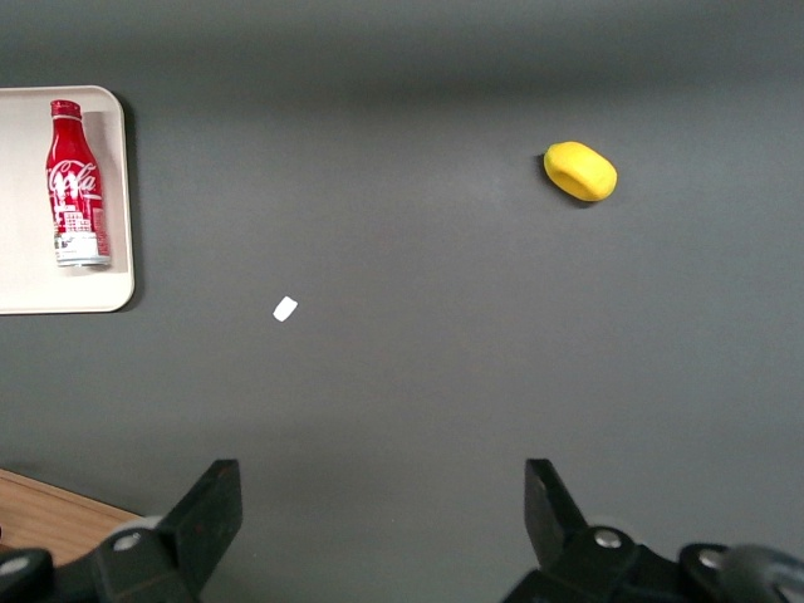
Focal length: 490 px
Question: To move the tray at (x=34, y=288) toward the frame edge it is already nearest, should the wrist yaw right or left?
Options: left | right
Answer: right

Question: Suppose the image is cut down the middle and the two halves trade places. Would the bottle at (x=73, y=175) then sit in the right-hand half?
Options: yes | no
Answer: yes

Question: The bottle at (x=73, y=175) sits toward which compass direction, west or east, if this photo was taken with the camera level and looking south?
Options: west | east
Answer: east

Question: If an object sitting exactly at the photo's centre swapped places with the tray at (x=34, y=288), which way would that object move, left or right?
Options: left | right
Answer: left

